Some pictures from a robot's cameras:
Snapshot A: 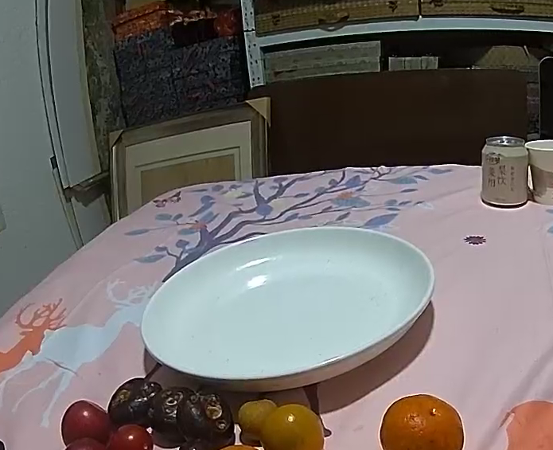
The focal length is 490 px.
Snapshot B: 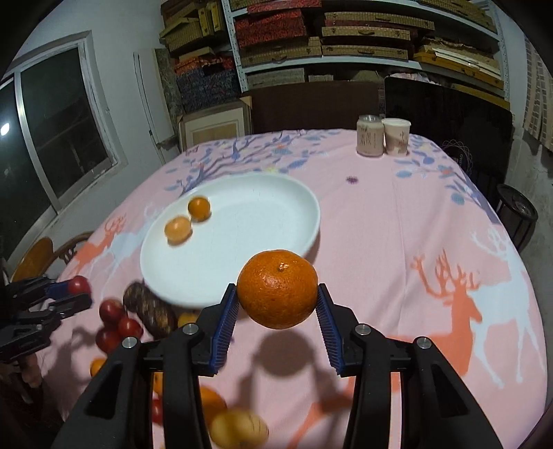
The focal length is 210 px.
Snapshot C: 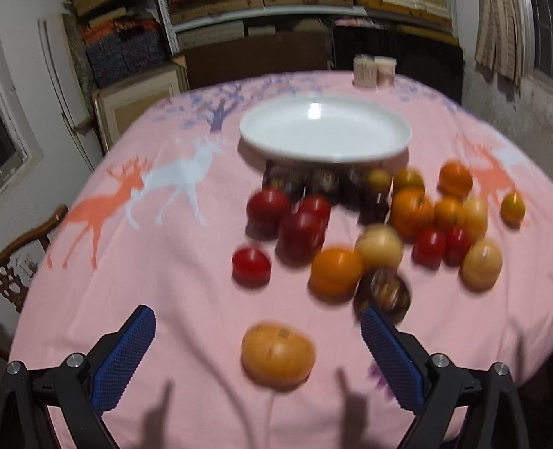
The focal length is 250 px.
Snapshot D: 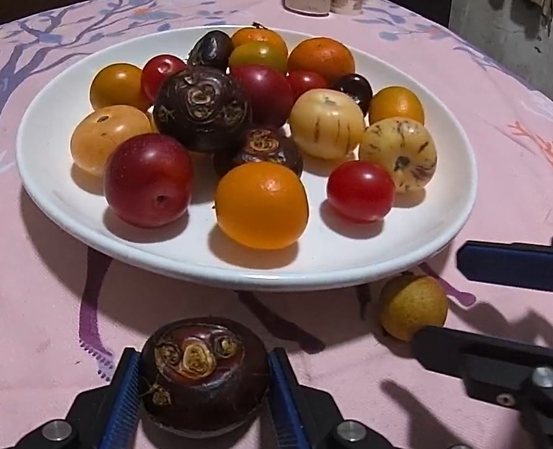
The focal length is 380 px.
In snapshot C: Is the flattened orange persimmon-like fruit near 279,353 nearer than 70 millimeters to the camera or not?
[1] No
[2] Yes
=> [1]
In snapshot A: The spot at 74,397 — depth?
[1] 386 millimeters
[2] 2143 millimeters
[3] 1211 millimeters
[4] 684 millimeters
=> [1]
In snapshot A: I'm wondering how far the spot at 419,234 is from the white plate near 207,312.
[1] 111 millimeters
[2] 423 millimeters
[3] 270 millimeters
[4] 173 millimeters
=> [3]
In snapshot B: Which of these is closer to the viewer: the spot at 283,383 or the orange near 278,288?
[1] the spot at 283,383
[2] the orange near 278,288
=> [2]
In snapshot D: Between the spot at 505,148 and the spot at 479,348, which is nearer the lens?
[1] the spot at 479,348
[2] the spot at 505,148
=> [1]
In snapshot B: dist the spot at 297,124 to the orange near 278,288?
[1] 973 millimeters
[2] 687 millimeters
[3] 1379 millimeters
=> [3]
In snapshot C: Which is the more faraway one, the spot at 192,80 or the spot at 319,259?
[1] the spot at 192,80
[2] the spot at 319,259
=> [1]
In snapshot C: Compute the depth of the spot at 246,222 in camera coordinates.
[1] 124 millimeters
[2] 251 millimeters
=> [2]
